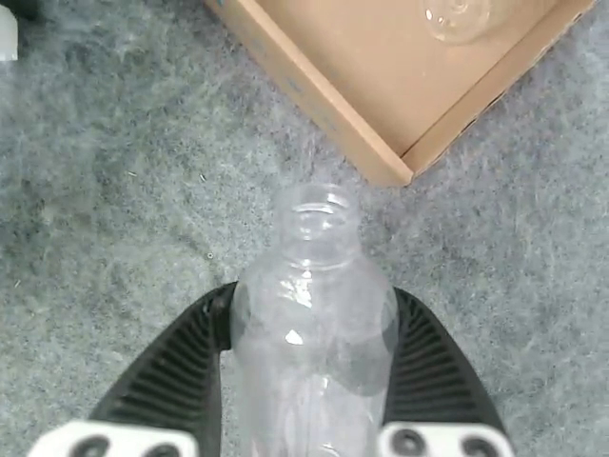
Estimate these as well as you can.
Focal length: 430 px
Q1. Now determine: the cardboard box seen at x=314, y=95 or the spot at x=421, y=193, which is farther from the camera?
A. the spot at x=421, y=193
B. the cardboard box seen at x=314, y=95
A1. A

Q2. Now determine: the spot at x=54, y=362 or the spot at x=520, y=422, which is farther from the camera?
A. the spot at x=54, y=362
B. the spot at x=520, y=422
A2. B

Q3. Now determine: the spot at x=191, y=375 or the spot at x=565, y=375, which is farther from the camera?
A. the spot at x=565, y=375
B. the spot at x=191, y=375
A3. A

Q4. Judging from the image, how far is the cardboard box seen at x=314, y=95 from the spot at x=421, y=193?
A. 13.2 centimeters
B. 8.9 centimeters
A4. B

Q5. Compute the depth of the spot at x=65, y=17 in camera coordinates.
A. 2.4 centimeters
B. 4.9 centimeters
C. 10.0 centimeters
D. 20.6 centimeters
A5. D

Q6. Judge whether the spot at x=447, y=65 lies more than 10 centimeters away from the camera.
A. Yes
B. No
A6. A

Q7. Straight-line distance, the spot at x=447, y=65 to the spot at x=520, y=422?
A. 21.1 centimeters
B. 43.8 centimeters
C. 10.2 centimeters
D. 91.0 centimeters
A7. A

